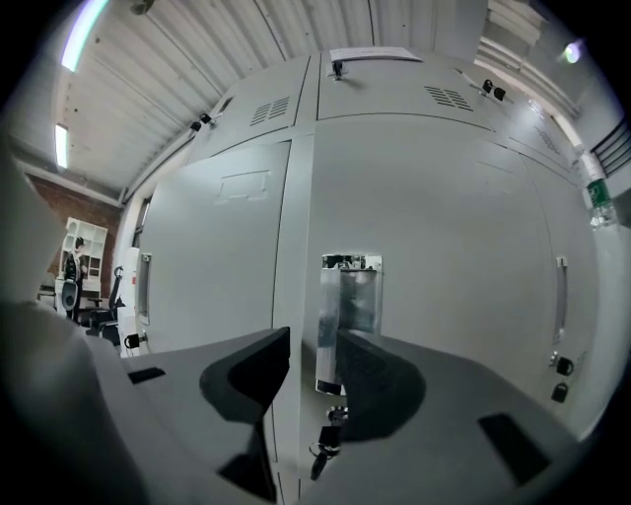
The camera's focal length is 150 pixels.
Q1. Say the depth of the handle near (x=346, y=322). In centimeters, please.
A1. approximately 10.1 cm

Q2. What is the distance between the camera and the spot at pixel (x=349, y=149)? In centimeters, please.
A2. approximately 13.0 cm

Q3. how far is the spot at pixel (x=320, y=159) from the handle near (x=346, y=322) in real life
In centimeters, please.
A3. approximately 15.0 cm

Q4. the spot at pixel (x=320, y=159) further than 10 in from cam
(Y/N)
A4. N

